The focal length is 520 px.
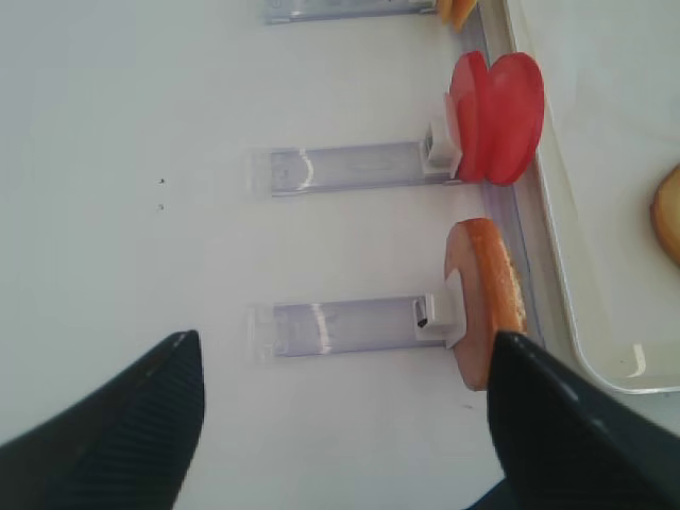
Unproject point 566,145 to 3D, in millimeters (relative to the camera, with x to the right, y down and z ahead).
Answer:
(164, -63, 381)

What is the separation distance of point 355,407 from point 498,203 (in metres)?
0.170

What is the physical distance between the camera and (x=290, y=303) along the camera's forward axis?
1.128 feet

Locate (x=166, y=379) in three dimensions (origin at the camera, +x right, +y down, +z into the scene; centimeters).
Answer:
(-3.2, 2.7, 9.7)

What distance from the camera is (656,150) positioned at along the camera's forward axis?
37.8 cm

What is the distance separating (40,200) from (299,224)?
0.184 metres

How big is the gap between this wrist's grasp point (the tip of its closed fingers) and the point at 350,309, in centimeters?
22.2

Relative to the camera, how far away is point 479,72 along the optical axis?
1.017ft

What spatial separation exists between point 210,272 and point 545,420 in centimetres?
28.9

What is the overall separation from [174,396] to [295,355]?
0.236 meters

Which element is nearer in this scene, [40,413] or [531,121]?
[531,121]

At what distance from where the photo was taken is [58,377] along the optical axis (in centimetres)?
33.0

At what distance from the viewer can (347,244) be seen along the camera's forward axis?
357 millimetres

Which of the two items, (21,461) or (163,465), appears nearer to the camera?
(21,461)

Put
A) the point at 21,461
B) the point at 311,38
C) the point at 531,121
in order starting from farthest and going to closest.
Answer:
1. the point at 311,38
2. the point at 531,121
3. the point at 21,461

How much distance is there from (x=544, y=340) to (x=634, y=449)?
0.923ft

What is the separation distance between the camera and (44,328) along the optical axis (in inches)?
13.40

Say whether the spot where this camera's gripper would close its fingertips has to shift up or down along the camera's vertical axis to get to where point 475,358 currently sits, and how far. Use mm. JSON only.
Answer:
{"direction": "down", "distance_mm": 37}

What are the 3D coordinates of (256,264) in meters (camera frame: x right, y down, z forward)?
(-0.057, 0.022, 0.353)

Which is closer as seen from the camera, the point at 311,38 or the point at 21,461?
the point at 21,461

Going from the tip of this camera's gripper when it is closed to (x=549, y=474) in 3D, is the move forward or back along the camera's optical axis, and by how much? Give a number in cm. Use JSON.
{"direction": "back", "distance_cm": 3.2}

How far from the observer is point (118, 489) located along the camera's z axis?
79 millimetres

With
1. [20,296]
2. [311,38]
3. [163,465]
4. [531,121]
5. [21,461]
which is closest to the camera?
[21,461]

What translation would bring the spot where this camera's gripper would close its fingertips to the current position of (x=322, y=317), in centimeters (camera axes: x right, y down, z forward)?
(-1.3, 2.8, 21.9)

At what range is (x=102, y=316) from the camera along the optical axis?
343 millimetres

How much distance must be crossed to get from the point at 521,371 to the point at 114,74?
40.0 cm

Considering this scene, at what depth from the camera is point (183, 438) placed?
10.7 centimetres
